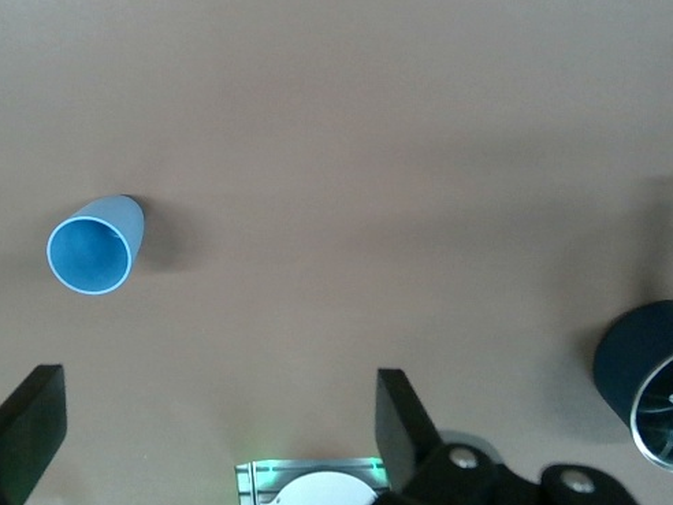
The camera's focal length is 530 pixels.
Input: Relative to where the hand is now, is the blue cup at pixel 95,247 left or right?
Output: left
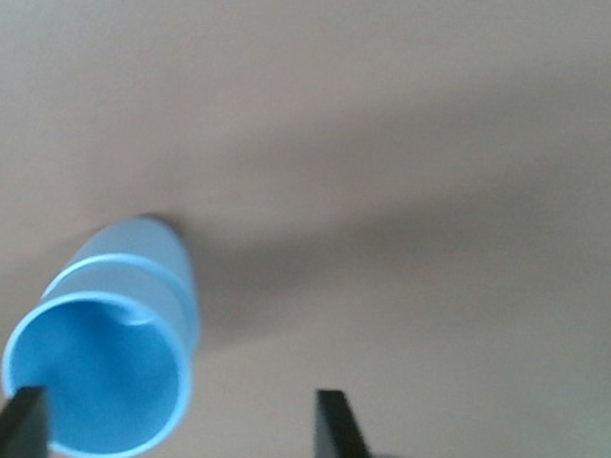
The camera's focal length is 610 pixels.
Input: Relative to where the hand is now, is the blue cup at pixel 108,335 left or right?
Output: left
